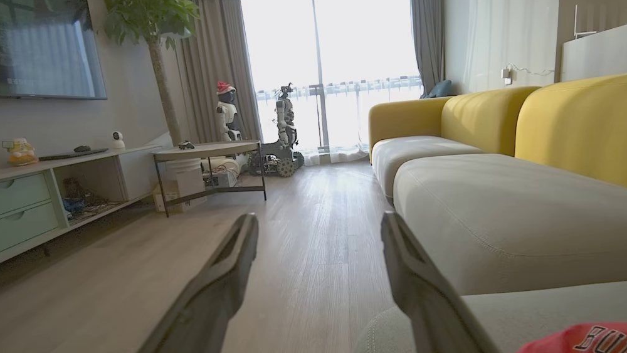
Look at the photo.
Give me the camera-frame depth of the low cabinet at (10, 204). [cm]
136.6 centimetres.
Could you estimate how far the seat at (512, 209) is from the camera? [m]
0.735 metres.
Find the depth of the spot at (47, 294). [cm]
129.9 centimetres.
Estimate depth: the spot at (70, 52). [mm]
2061 millimetres.
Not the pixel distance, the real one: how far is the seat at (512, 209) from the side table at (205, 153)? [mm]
1853 millimetres.
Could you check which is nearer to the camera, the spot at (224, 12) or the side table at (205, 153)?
The side table at (205, 153).
